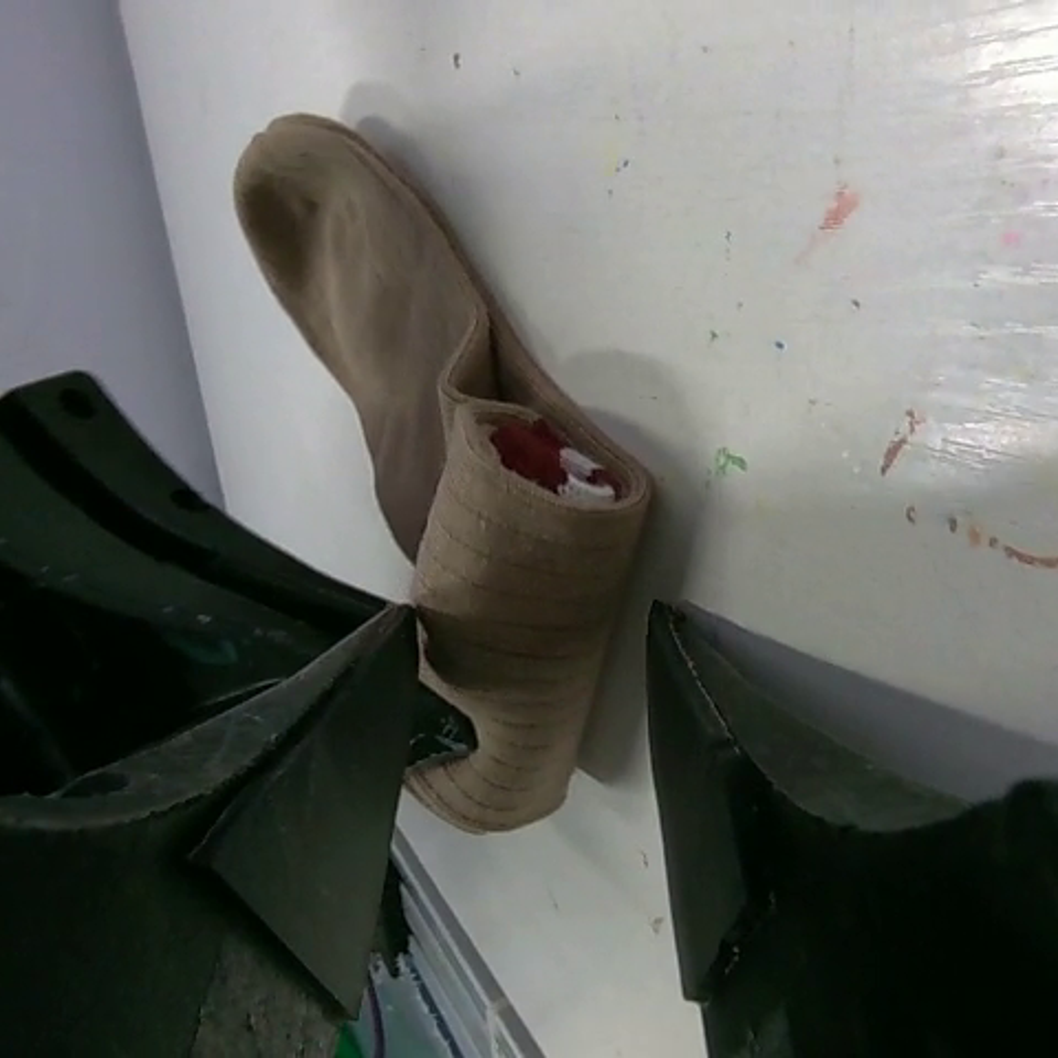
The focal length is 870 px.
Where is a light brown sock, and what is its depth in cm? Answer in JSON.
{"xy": [521, 567], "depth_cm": 14.0}
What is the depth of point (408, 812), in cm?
36.4
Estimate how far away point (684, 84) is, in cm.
11.5
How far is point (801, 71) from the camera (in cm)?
9.8
